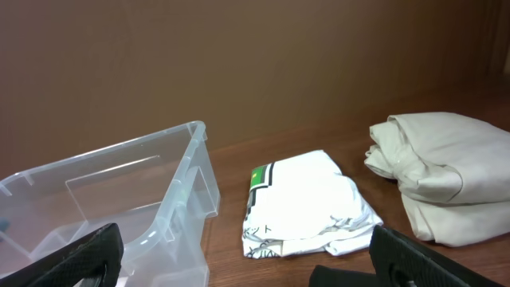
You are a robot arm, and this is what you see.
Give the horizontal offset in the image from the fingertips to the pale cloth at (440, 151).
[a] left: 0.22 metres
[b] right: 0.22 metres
b

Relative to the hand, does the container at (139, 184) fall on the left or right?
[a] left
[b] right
a

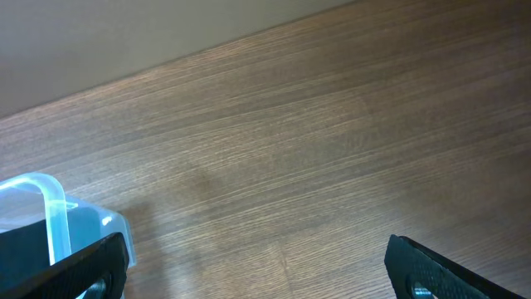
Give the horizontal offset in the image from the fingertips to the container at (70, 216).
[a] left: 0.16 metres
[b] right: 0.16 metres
a

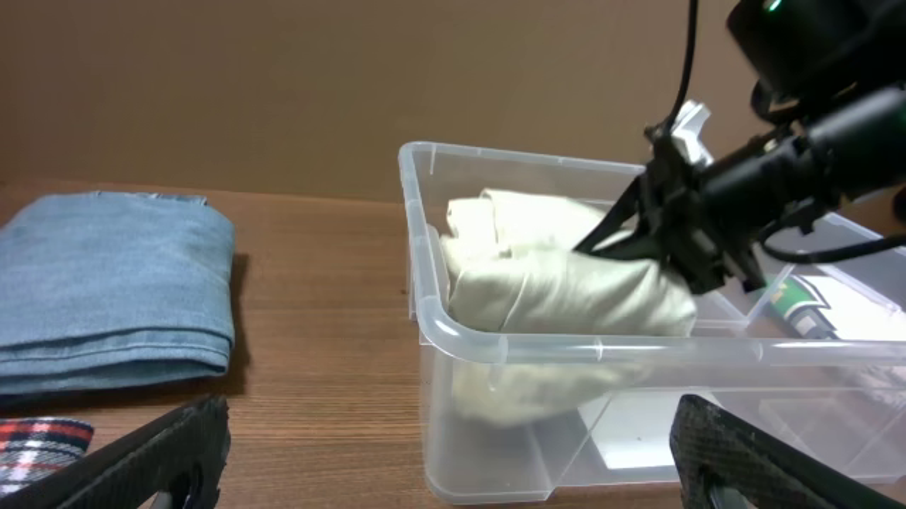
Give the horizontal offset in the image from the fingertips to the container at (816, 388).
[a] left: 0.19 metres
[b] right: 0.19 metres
b

